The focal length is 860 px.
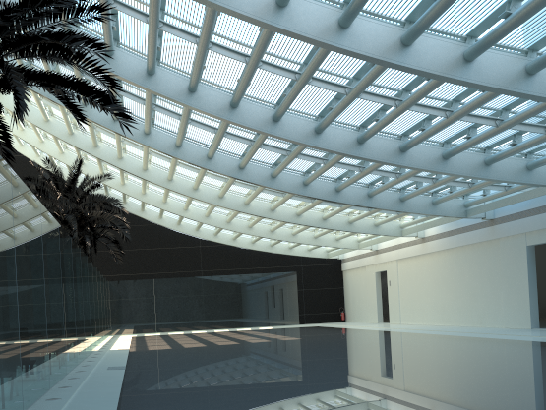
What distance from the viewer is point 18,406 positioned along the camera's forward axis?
848 centimetres

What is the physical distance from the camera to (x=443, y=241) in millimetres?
29902

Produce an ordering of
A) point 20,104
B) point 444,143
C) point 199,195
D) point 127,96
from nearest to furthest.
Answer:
point 20,104 → point 444,143 → point 127,96 → point 199,195

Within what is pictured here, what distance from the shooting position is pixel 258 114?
61.8 feet

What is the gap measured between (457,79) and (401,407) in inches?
249

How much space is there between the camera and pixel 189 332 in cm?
4017

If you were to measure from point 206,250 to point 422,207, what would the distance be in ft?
63.6

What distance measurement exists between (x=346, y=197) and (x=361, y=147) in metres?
6.19

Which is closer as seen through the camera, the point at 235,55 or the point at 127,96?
the point at 235,55

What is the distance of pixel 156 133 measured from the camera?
80.6 ft

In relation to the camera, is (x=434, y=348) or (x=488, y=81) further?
(x=434, y=348)

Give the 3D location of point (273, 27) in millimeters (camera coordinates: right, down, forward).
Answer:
(-4, -2550, 12811)

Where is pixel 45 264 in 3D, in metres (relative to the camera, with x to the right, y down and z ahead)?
(-3.27, 0.85, 12.12)

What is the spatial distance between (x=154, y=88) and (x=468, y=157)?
7020 mm

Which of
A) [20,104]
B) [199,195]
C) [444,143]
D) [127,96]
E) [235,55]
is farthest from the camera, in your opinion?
[199,195]

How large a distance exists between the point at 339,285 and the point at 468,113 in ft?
94.8

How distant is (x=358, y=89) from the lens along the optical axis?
1552 centimetres

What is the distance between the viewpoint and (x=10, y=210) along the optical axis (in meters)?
8.89

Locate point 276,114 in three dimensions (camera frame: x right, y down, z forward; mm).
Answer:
(64, -1874, 18389)

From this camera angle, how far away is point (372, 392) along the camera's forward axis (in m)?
9.68

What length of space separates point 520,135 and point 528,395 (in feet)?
33.7

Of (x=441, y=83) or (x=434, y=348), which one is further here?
(x=434, y=348)

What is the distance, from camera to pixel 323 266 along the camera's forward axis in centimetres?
4400
